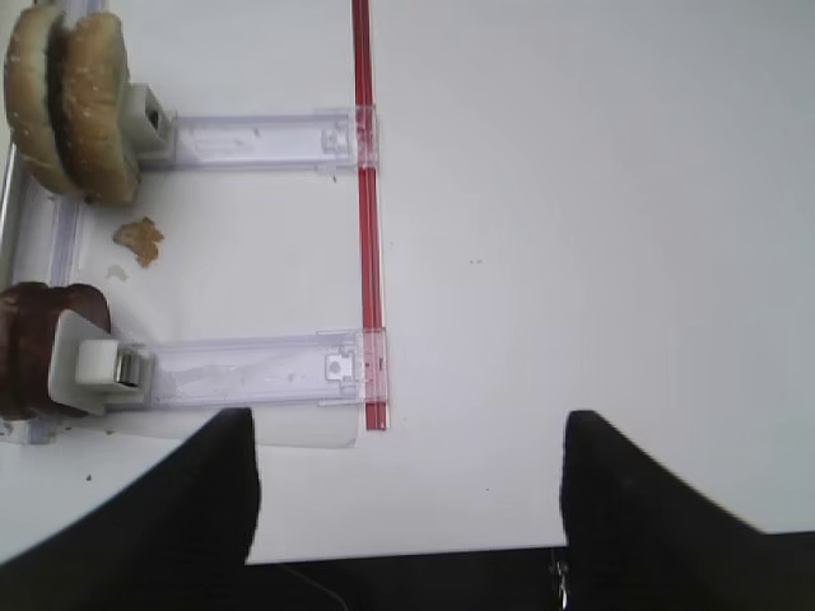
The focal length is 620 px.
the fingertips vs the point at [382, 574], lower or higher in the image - higher
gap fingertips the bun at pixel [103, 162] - 24.0 cm
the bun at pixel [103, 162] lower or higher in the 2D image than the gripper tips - higher
